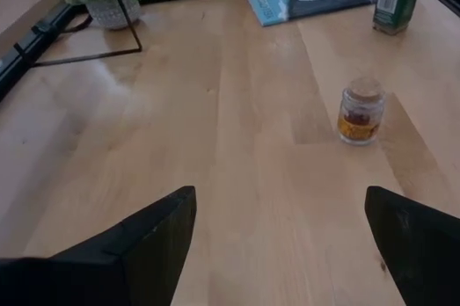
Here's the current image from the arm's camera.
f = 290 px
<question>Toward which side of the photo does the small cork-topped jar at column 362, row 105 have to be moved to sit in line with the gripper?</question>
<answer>left</answer>
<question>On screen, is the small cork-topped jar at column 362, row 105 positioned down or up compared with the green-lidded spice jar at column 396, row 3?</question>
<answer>down</answer>
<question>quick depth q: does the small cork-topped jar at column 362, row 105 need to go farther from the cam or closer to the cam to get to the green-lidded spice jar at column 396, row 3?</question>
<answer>farther</answer>
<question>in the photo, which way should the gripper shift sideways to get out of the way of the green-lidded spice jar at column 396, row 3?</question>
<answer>left</answer>
